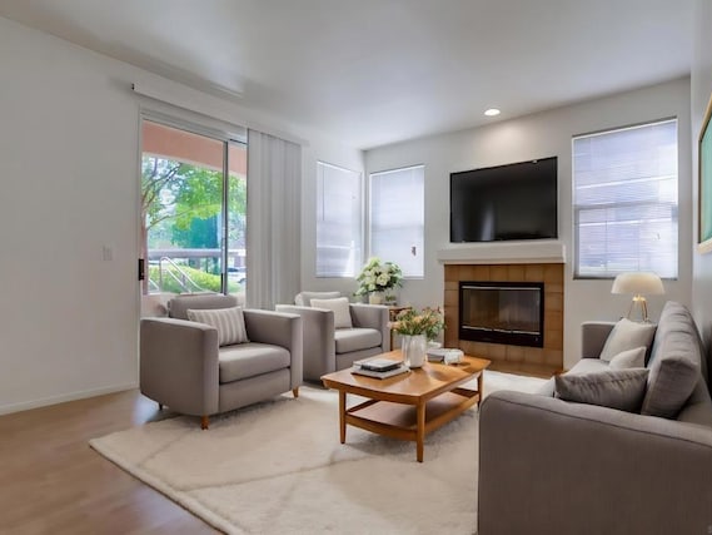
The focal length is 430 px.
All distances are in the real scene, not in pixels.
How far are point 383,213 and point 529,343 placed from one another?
262 cm

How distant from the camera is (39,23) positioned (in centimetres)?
309

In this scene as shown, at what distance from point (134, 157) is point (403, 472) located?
131 inches

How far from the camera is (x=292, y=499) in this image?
1870mm

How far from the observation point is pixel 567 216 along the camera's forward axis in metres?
4.41

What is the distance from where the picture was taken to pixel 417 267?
18.6ft

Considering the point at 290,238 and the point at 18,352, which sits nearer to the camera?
the point at 18,352

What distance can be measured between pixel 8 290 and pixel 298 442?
2.35 meters

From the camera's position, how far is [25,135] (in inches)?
124

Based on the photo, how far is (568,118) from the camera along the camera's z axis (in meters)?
4.40

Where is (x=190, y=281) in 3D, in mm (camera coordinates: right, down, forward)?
(-1611, 135, 4238)

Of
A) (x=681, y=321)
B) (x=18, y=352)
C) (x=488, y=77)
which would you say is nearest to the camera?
(x=681, y=321)

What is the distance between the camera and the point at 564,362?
14.3 feet

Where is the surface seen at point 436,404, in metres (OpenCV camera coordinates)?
(0.53, 0.90, 2.79)

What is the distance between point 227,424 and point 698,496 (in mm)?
2485

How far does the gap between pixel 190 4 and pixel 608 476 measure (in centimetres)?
326

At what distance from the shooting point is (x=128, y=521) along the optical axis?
5.72ft

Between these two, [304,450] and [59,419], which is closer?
[304,450]

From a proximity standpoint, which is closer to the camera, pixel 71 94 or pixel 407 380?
pixel 407 380

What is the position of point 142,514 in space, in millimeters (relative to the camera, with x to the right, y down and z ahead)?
(-881, 1017, 1794)

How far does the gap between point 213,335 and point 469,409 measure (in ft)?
6.03

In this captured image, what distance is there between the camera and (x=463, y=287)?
515 centimetres

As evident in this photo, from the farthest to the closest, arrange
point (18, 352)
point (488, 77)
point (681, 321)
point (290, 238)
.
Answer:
point (290, 238) → point (488, 77) → point (18, 352) → point (681, 321)
